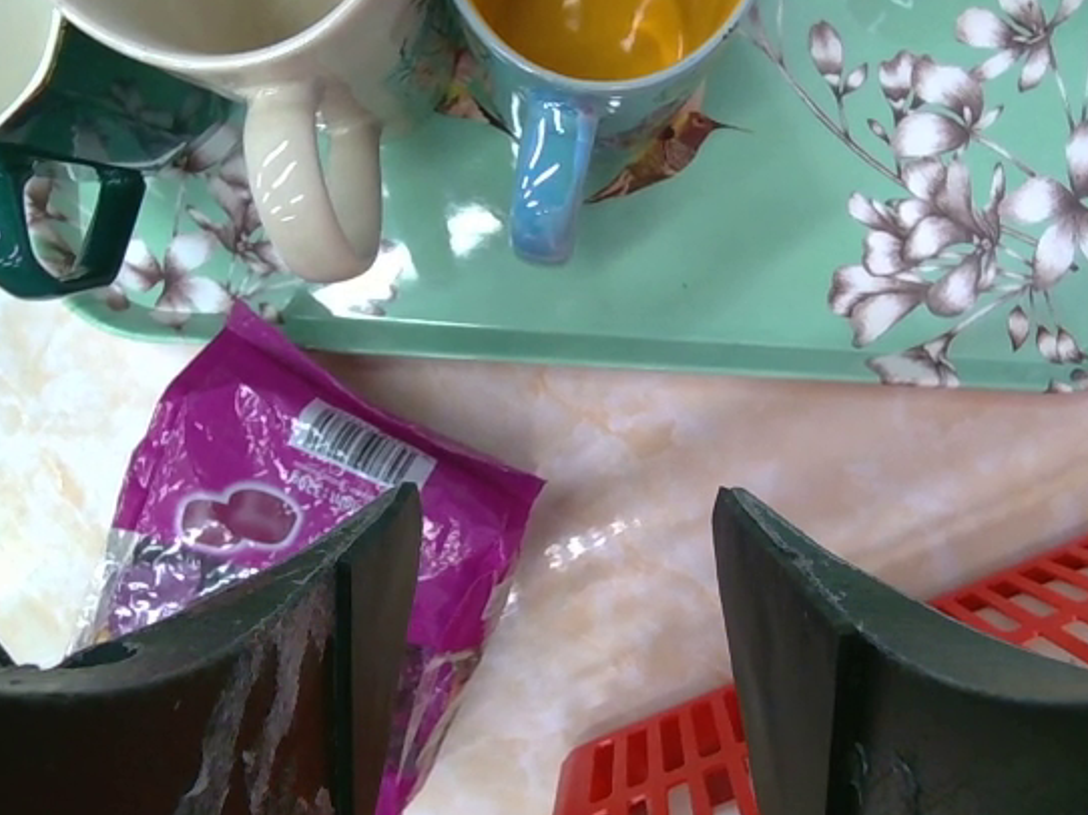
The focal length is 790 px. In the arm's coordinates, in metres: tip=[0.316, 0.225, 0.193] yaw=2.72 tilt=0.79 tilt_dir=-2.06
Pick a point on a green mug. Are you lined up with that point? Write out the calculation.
Green mug: pixel (41, 99)
Where the gripper would land if lowered straight down: (543, 408)
Offset right in the picture: about -0.130 m
Offset up in the picture: about 0.090 m
Picture right, in the arm's axes = (cos(yaw), sin(yaw)) = (cos(2.72), sin(2.72)) = (-0.912, 0.409)
Picture up, in the arm's axes = (-sin(yaw), cos(yaw)) = (-0.409, -0.912)
Move = offset right * picture right + offset up * picture up = -0.130 * (-0.912, 0.409) + 0.090 * (-0.409, -0.912) = (0.082, -0.135) m
Target = tip + move = (0.316, 0.225) + (0.082, -0.135) = (0.398, 0.090) m
Distance to move = sqrt(0.082^2 + (-0.135)^2) = 0.158 m
Lined up (within 0.02 m)? 0.158 >= 0.02, so no
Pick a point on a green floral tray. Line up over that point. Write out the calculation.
Green floral tray: pixel (924, 179)
Where the gripper would land if lowered straight down: (543, 408)
Offset right in the picture: about 0.154 m
Offset up in the picture: about 0.094 m
Picture right, in the arm's axes = (cos(yaw), sin(yaw)) = (cos(2.72), sin(2.72)) = (-0.912, 0.409)
Picture up, in the arm's axes = (-sin(yaw), cos(yaw)) = (-0.409, -0.912)
Move = offset right * picture right + offset up * picture up = 0.154 * (-0.912, 0.409) + 0.094 * (-0.409, -0.912) = (-0.179, -0.023) m
Target = tip + move = (0.316, 0.225) + (-0.179, -0.023) = (0.137, 0.202) m
Distance to move = sqrt((-0.179)^2 + (-0.023)^2) = 0.180 m
Lined up before the move (within 0.02 m)? 0.180 >= 0.02, so no
